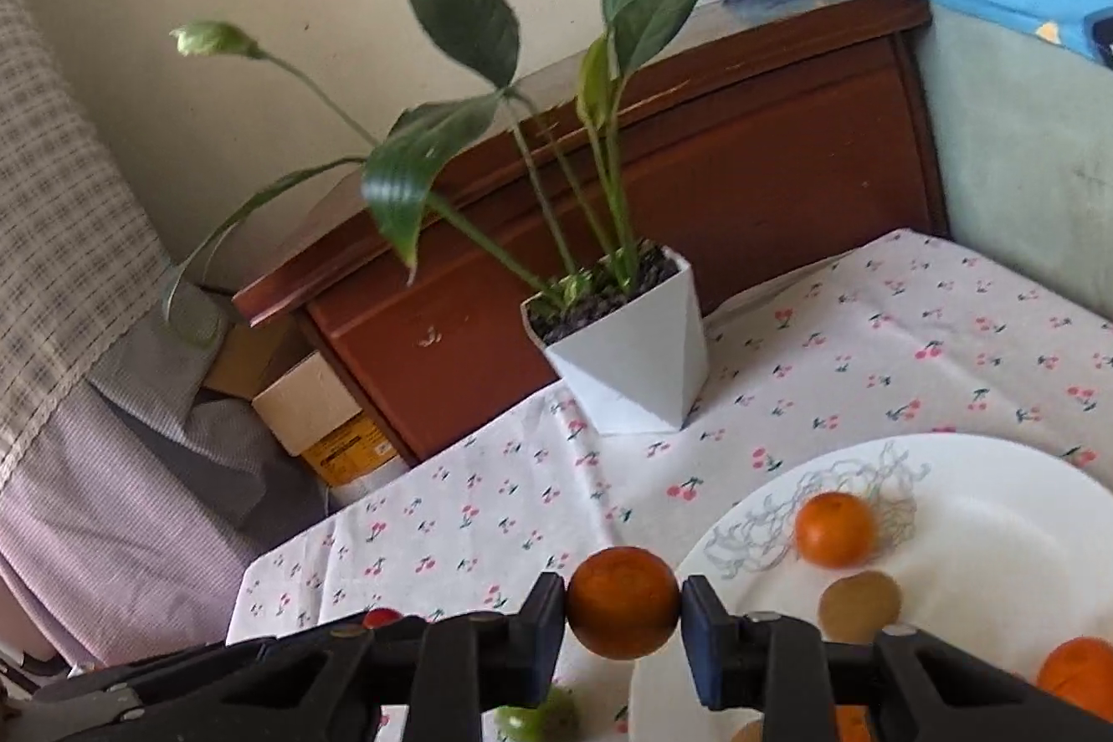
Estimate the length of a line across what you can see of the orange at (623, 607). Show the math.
Actual size ~ 2.7 cm
Endpoints: (623, 546), (623, 659)
Apparent size = 659 - 546 = 113 px
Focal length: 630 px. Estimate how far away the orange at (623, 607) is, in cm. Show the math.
Distance = focal length * actual size / apparent size = 630 * 2.7 / 113 = 15.1 cm
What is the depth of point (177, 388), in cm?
47.1
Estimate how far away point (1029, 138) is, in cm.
29.1
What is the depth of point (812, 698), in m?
0.07
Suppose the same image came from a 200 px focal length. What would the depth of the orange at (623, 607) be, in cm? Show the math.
Distance = focal length * actual size / apparent size = 200 * 2.7 / 113 = 4.8 cm
